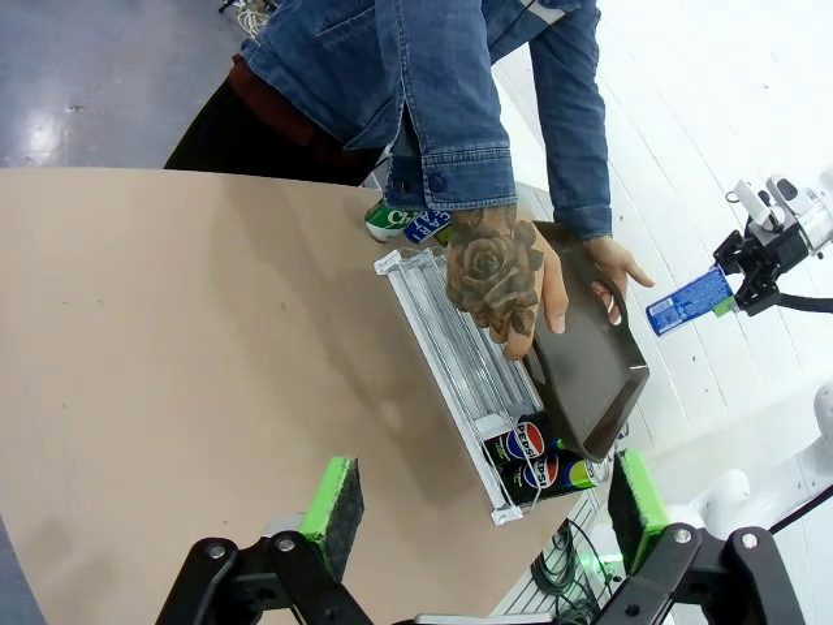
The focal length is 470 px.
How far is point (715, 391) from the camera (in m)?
1.702
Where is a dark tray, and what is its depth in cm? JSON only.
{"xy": [588, 371], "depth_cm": 61.9}
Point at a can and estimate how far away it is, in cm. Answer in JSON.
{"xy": [378, 224], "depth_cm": 62.6}
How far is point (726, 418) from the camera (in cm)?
166.8
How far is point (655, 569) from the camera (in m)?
0.080
